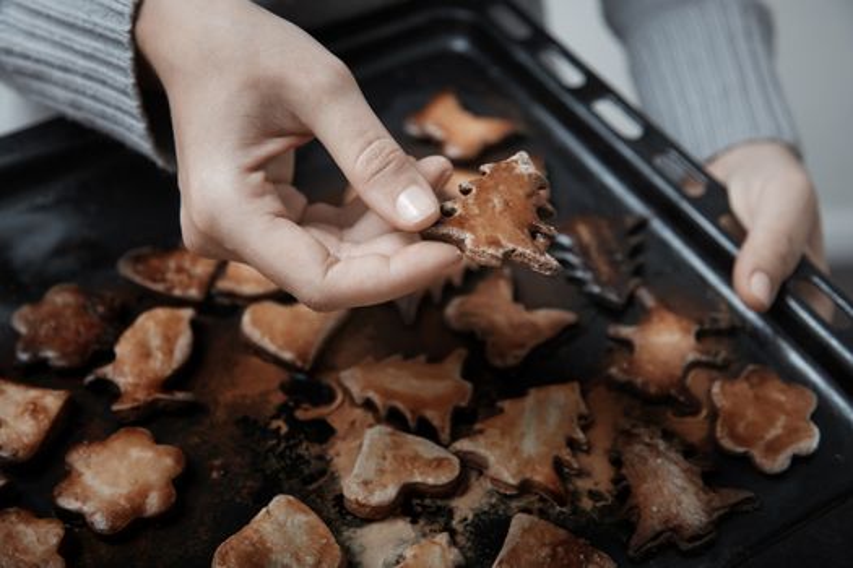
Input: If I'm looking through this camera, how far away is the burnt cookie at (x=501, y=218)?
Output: Around 21.1 in.
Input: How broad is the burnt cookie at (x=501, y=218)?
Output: Around 2.0 in.
